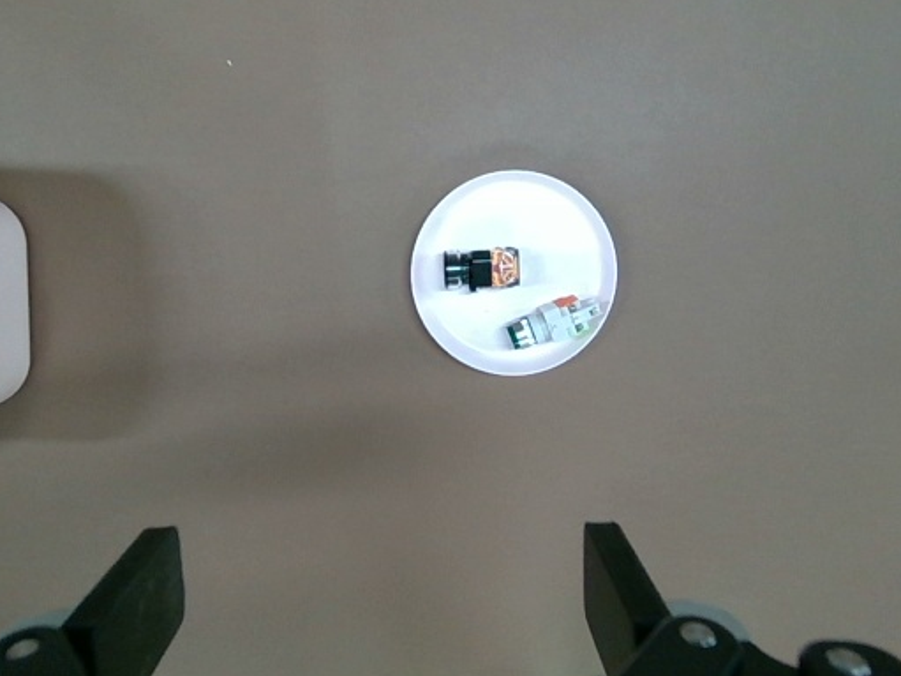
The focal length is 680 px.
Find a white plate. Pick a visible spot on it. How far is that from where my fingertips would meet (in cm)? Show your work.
Where the fingertips would meet: at (382, 537), depth ≈ 16.4 cm
White plate: at (526, 210), depth ≈ 61.9 cm
Ahead = object depth - fingertip depth = 61.9 - 16.4 = 45.5 cm
Right of the fingertips ≈ 10.0 cm
Down from the fingertips ≈ -13.0 cm
Total distance = √(ahead² + right² + down²) = √(45.5² + 10.0² + (-13.0)²) = 48.4 cm
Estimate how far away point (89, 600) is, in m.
0.118
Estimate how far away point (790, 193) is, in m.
0.616
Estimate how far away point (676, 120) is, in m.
0.612
